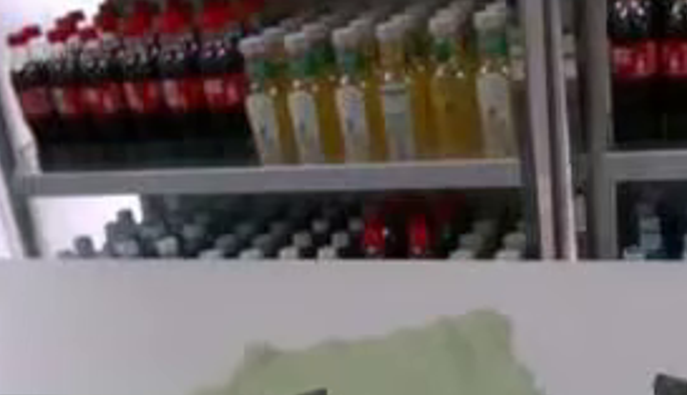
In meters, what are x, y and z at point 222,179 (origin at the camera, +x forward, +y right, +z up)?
(1.328, -0.179, 0.026)

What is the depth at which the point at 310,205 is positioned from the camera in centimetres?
155.4

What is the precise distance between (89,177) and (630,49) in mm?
887

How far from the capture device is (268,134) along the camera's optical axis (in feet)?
4.259

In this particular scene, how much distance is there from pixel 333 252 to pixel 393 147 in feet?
0.701

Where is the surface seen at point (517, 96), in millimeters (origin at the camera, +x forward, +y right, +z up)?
(1018, 216, 124)

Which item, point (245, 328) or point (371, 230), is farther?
point (371, 230)

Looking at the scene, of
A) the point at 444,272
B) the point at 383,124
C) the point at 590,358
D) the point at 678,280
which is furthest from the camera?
the point at 383,124

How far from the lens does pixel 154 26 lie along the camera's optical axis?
1384 mm

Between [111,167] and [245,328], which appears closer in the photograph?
[245,328]

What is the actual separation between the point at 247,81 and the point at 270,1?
0.687 feet

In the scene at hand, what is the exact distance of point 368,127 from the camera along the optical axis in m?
1.231

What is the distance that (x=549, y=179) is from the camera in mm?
1022

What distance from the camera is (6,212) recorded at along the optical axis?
2431 mm

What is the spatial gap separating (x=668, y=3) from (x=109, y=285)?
0.752 meters

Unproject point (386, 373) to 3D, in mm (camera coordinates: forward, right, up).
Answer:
(495, 27, -105)

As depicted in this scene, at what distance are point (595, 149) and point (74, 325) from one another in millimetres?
713

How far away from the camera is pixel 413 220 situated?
1298 millimetres

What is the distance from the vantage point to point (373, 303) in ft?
1.963

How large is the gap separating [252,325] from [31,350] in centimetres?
15.9

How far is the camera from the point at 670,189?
1.267m

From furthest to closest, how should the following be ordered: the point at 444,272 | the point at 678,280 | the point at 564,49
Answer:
the point at 564,49 > the point at 444,272 > the point at 678,280
